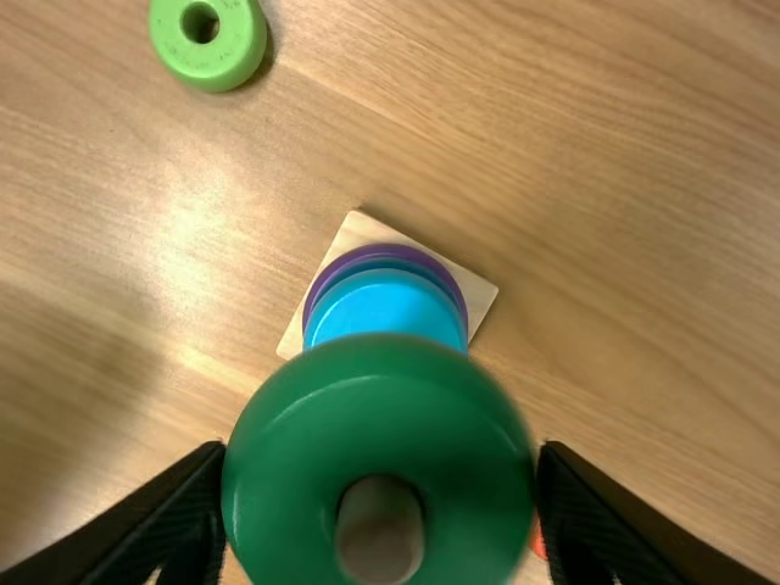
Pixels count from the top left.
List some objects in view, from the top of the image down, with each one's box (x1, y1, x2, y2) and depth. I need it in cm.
square wooden base: [277, 211, 498, 360], 22.9 cm
purple wooden ring: [302, 244, 468, 332], 21.6 cm
purple wooden ring: [303, 256, 467, 334], 20.0 cm

